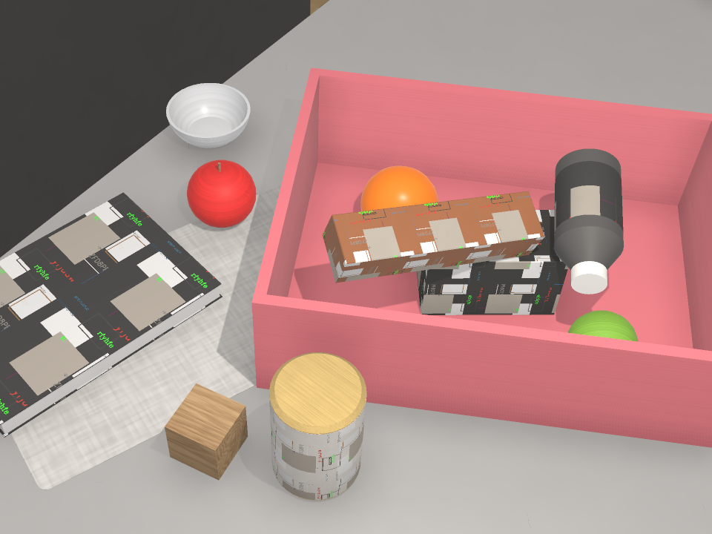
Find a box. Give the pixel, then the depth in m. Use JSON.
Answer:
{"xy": [431, 236], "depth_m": 0.854}

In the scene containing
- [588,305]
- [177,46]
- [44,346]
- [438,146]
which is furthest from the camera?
[177,46]

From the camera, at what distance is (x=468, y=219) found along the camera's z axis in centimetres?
87.0

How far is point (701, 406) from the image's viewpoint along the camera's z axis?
843mm

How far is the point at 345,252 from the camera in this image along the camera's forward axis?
0.827 meters

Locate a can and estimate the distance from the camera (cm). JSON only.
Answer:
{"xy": [317, 425], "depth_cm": 75.6}

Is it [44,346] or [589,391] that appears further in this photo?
[44,346]

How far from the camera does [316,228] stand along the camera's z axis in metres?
1.030

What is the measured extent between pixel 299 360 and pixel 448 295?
0.663 feet

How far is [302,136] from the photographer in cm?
94.6

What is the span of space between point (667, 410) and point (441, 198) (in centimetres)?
33.2

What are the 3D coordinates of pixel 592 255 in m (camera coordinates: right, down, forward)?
(0.199, -0.010, 0.863)

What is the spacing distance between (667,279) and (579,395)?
21.5 centimetres

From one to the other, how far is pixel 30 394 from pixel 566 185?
0.495 metres

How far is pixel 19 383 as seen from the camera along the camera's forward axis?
2.871ft

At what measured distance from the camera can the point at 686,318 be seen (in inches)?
38.35

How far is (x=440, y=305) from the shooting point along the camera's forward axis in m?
0.953

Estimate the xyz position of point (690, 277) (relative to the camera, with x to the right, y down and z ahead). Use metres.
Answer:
(0.322, 0.010, 0.988)

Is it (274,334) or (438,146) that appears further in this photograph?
(438,146)
